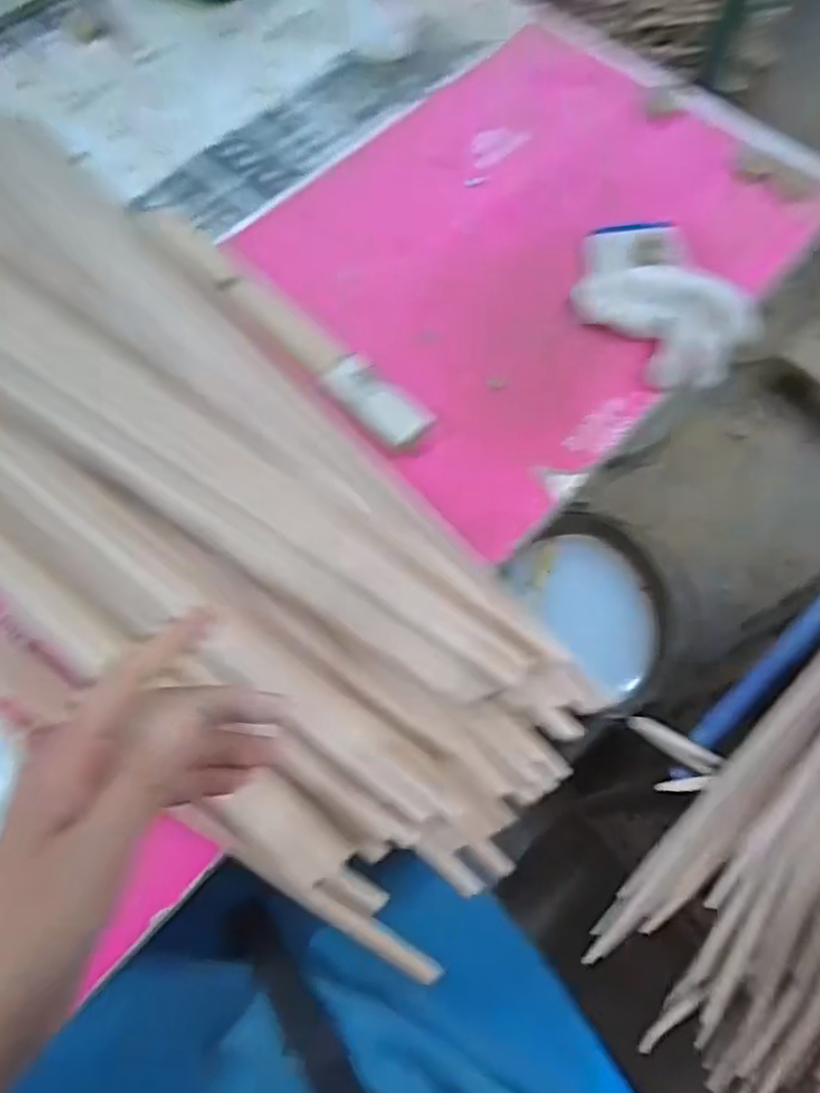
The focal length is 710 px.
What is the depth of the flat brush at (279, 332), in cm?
53.4
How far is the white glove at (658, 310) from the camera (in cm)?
56.0
